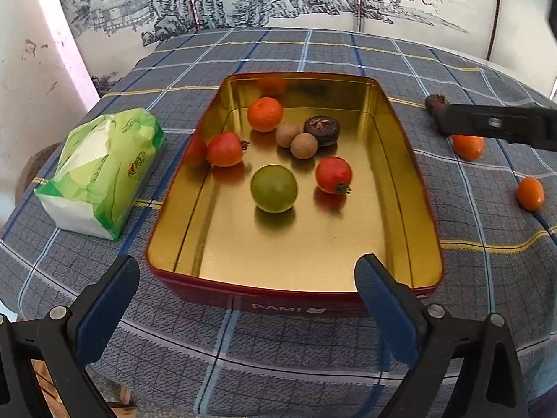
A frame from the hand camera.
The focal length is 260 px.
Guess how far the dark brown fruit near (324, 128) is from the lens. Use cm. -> 24.0 cm.
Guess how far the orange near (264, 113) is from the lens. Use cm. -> 25.8 cm.
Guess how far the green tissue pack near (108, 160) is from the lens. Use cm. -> 19.4 cm.
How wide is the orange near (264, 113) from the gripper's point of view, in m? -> 0.037 m.
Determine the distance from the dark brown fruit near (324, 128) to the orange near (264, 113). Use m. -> 0.063 m.
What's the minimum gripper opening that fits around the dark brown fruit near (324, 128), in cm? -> 3.4 cm.
